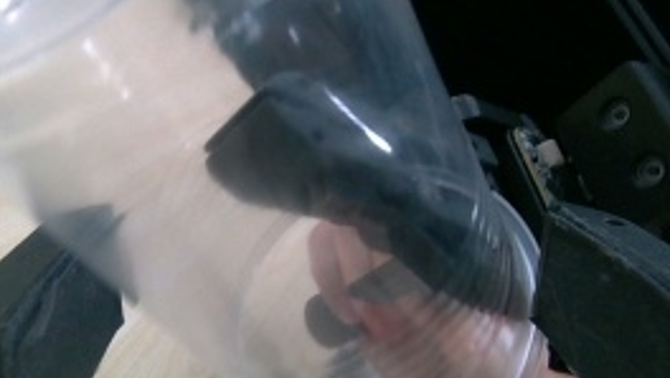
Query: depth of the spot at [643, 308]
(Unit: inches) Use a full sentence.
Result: The depth of the spot at [643, 308] is 3 in.
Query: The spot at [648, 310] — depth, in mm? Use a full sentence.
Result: The spot at [648, 310] sits 75 mm from the camera.
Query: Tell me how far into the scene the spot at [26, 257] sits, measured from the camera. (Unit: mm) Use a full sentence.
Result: The z-distance from the camera to the spot at [26, 257] is 77 mm.
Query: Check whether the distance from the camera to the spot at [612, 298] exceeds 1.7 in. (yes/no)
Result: yes
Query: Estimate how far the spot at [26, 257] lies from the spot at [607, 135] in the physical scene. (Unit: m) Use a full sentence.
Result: From the spot at [607, 135] to the spot at [26, 257] it is 0.16 m.
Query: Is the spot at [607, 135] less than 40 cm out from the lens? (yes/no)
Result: yes
